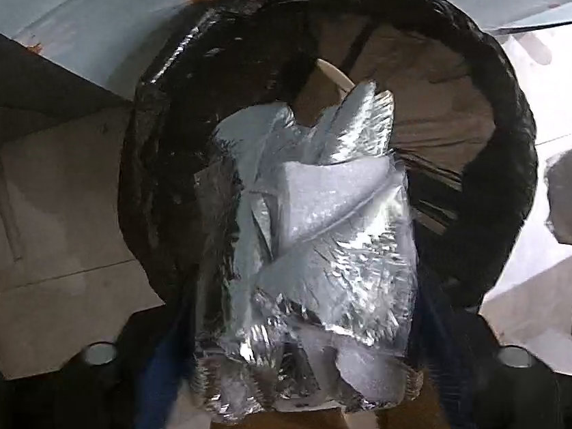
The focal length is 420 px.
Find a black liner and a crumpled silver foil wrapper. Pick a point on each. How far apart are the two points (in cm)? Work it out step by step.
Black liner: at (500, 157), depth ≈ 27.1 cm
Crumpled silver foil wrapper: at (309, 253), depth ≈ 8.1 cm
Difference in the image plane ≈ 13.3 cm
Depth difference = 27.1 - 8.1 = 19.0 cm
Total distance = √(difference in the image plane² + depth difference²) = √(13.3² + 19.0²) = 23.2 cm
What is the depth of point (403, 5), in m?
0.239
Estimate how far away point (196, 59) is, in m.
0.211
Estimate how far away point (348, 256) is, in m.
0.086
